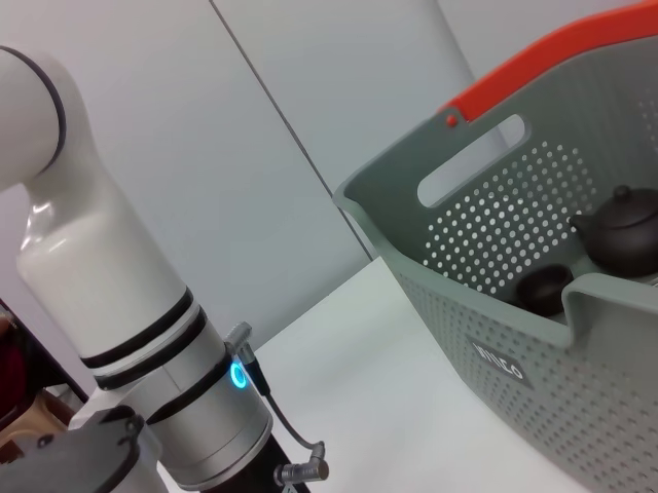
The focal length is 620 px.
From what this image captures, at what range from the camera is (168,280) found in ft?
1.122

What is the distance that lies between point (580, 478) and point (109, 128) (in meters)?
0.573

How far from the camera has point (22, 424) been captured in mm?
2051

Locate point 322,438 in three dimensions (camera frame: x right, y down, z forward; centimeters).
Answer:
(-1.1, 16.6, 55.2)

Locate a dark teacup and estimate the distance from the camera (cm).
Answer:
(544, 289), 52.1 cm

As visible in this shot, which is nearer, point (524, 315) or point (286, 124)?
point (524, 315)

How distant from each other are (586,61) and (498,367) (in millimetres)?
278

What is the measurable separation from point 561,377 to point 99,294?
227 millimetres

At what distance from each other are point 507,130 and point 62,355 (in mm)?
628

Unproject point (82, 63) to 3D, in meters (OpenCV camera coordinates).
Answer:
(-0.266, -0.197, 0.662)

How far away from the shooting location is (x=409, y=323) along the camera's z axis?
63.1 cm

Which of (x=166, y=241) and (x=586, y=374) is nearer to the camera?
(x=586, y=374)

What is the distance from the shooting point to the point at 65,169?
1.030 ft

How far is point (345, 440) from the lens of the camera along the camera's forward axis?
1.742 ft

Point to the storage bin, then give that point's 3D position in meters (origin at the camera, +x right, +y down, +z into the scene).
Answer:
(494, 338), at (0.083, 0.046, 0.327)

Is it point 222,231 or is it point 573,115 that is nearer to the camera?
point 573,115

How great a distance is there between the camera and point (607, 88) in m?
0.496

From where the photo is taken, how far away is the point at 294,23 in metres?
0.719

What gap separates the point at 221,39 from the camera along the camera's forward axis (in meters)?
0.698

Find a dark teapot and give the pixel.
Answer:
(619,228)
